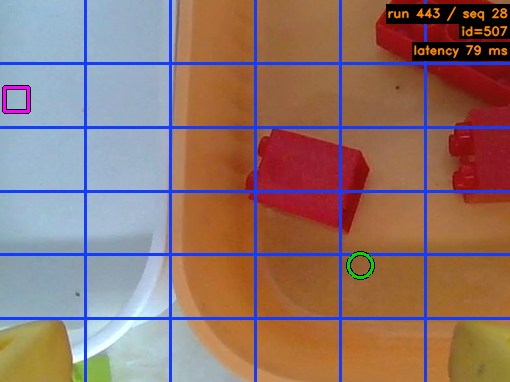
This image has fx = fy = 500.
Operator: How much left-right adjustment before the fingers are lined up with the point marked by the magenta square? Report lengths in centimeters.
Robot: 13.9 cm left
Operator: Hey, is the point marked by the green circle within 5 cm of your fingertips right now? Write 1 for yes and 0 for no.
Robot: 0
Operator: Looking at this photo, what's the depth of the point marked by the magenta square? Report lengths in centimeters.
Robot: 28.8 cm
